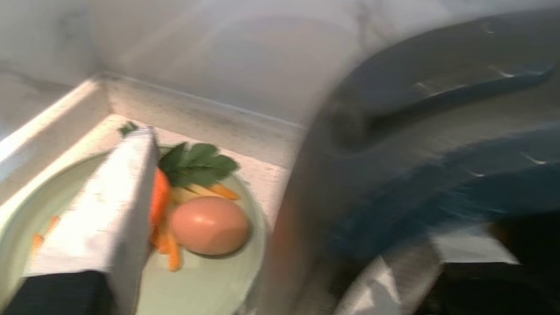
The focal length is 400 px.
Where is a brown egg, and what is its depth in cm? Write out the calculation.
Pixel: (208, 221)
Endpoints: (169, 225), (248, 225)
Size in the image = 248 - 169 = 79 px
Actual size ≈ 6.1 cm
Depth = focal length × actual size / size in the image = 400 × 6.1 / 79 = 30.9 cm
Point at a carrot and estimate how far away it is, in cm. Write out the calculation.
Pixel: (219, 186)
Endpoints: (212, 185), (239, 198)
Size in the image = √((239 - 212)² + (198 - 185)²) = 30 px
Actual size ≈ 2.7 cm
Depth = focal length × actual size / size in the image = 400 × 2.7 / 30 = 36.0 cm
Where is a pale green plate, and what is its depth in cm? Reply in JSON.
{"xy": [192, 298], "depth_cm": 28.6}
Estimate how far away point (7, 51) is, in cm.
34.0
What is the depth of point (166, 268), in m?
0.306
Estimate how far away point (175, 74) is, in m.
0.393
